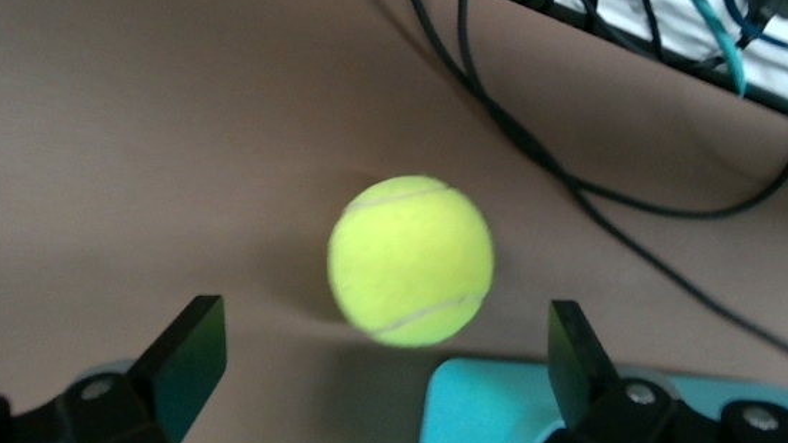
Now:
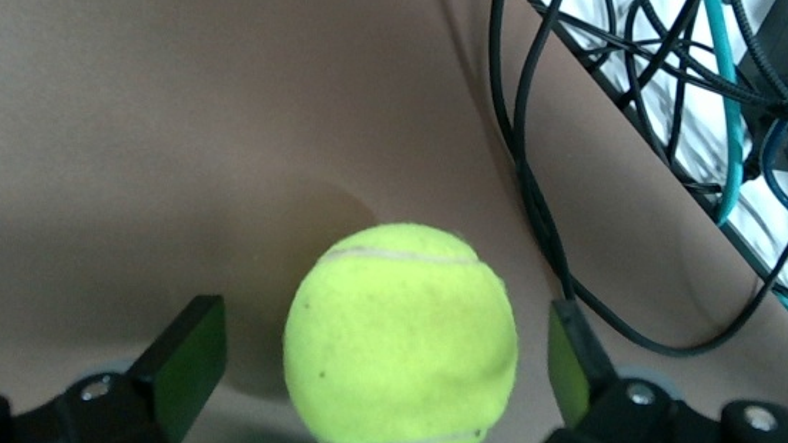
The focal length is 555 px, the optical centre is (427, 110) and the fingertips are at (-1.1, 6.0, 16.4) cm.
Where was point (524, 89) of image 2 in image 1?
[464, 41]
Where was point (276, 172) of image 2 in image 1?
[291, 171]
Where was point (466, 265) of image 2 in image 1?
[425, 193]
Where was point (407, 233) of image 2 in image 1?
[385, 185]
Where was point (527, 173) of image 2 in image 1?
[497, 110]
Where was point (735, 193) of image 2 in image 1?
[737, 58]
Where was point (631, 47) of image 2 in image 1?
out of view
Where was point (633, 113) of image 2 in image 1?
[602, 26]
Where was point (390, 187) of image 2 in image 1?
[388, 157]
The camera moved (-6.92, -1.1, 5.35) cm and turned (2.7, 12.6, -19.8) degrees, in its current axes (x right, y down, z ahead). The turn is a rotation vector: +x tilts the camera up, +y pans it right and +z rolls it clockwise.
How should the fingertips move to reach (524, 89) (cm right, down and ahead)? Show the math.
In image 1: (464, 41)
Lens distortion: small
Without the rotation = (464, 41) rotated by (-2.7, -12.6, 19.8) degrees = (361, 62)
Disparity in x = 361 - 524 = -163 px
Pixels from centre = 361 - 427 = -66 px
Depth = (focal length · move right - pixels from centre · move ahead) / disparity = (555 · (-6.92) - (-66) · 5.35) / (-163) = (-3840.6 - (-353.1)) / (-163) = -3487.5 / (-163) = 21.4 cm
Right of the camera = (x - centre x) · depth / focal length = (524 - 427) · 21.4 / 555 = 3.7 cm
Down from the camera = (y - centre y) · depth / focal length = (89 - 110) · 21.4 / 555 = -0.8 cm
From the fingertips = (right, down, depth) - fingertips = (3.7, -0.8, 21.4) - (-1.1, 6.0, 16.4) = (4.8, -6.8, 5.0) cm
Between the fingers? no
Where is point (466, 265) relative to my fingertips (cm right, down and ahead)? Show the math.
In image 1: (425, 193)
Lens distortion: small
Without the rotation = (425, 193) rotated by (-2.7, -12.6, 19.8) degrees = (269, 195)
Disparity in x = 269 - 466 = -197 px
Pixels from centre = 269 - 427 = -158 px
Depth = (focal length · move right - pixels from centre · move ahead) / disparity = (555 · (-6.92) - (-158) · 5.35) / (-197) = (-3840.6 - (-845.3)) / (-197) = -2995.3 / (-197) = 15.2 cm
Right of the camera = (x - centre x) · depth / focal length = (466 - 427) · 15.2 / 555 = 1.1 cm
Down from the camera = (y - centre y) · depth / focal length = (265 - 110) · 15.2 / 555 = 4.2 cm
From the fingertips = (right, down, depth) - fingertips = (1.1, 4.2, 15.2) - (-1.1, 6.0, 16.4) = (2.2, -1.8, -1.2) cm
Between the fingers? no
